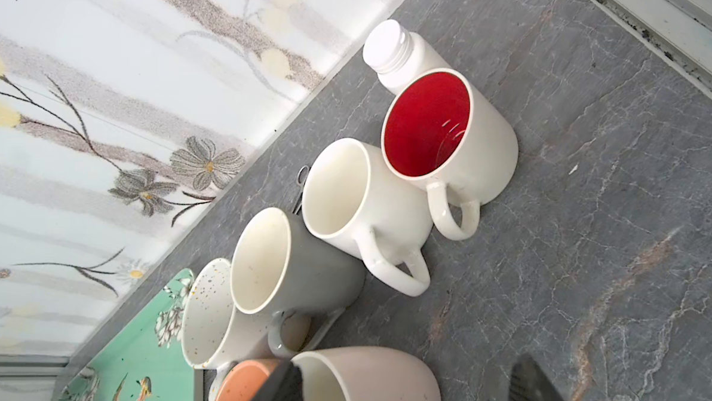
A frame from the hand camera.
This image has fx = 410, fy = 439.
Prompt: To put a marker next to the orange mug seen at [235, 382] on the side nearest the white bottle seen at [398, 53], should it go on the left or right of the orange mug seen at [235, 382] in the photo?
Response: Right.

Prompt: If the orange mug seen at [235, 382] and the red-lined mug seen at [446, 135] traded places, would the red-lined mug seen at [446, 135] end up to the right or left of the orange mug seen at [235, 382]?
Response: Left.

